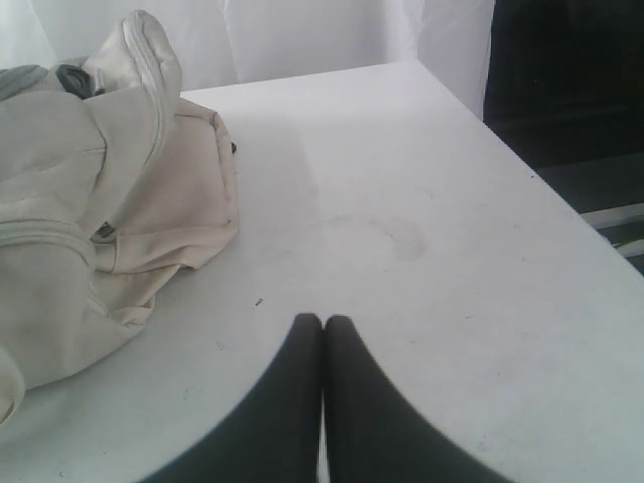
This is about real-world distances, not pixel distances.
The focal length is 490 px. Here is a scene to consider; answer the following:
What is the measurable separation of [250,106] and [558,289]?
1.449 feet

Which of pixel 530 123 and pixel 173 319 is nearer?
pixel 173 319

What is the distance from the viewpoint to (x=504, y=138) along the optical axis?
1872mm

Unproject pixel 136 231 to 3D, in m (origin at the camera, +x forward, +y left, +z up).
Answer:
(0.369, 0.137, -0.008)

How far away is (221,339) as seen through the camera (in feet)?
1.066

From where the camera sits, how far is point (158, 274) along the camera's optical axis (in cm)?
35.5

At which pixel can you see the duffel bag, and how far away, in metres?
(102, 201), 0.290 metres

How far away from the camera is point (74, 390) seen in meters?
0.302

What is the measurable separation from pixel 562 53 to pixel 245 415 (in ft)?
7.560

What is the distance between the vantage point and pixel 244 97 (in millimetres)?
668

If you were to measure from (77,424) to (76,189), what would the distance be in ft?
0.436

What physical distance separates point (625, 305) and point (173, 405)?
28.7 centimetres

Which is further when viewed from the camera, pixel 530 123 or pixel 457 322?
pixel 530 123

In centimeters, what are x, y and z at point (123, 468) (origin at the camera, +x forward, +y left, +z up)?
(26.0, 10.3, -12.8)

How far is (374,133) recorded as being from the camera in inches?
21.63

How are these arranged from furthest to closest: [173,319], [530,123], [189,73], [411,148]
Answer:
[530,123], [189,73], [411,148], [173,319]

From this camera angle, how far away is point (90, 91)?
33.4 cm

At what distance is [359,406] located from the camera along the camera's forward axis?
3.09 inches
